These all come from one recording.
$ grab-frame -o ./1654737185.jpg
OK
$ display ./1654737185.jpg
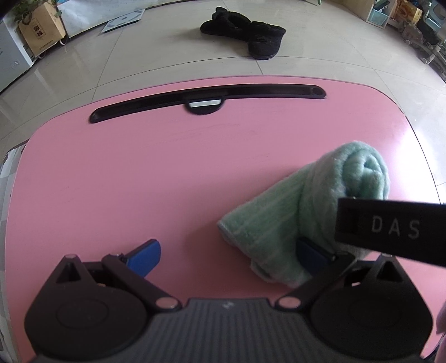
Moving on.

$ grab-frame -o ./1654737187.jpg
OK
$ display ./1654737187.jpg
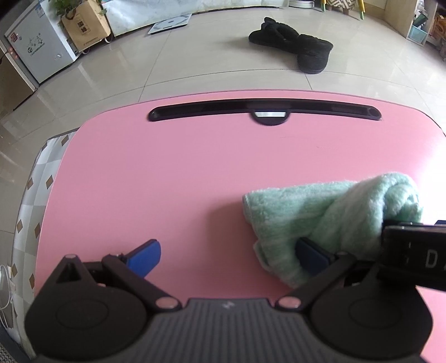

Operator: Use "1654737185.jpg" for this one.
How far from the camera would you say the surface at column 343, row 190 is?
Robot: 11.3 centimetres.
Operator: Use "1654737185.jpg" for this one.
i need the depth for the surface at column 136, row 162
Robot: 18.3 centimetres.
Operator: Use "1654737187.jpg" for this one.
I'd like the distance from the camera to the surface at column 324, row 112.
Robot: 20.4 centimetres.
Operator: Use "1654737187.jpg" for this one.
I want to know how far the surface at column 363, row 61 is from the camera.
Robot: 64.3 centimetres.
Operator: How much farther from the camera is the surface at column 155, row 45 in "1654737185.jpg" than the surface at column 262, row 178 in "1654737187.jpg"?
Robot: 49.6 centimetres.
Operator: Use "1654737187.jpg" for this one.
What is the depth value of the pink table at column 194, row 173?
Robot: 19.3 centimetres.
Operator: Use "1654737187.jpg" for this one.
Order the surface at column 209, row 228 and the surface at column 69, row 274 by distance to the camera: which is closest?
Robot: The surface at column 69, row 274.
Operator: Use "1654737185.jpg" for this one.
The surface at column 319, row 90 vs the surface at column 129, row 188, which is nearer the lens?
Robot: The surface at column 129, row 188.
